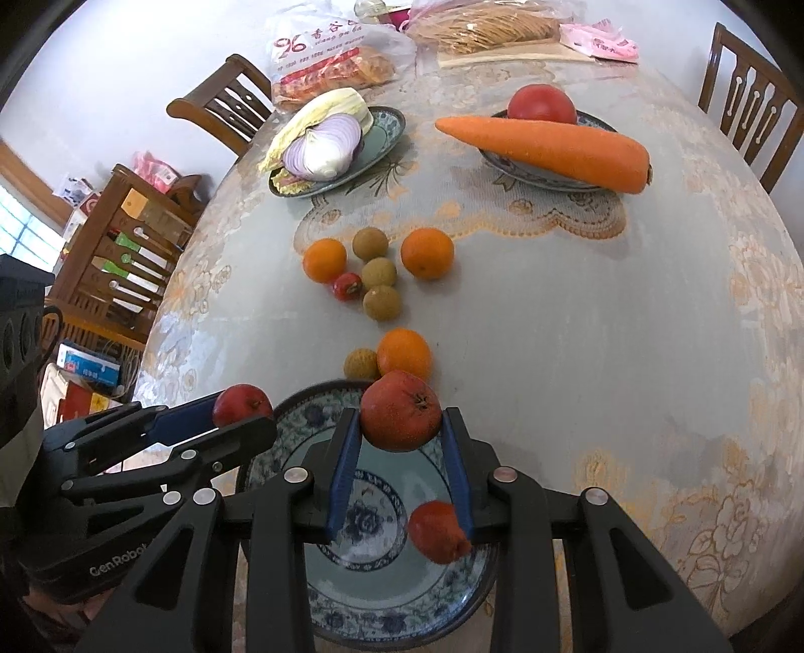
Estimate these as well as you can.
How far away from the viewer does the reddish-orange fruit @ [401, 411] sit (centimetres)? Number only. 10.8
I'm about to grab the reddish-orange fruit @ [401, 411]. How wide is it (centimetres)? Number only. 3.2
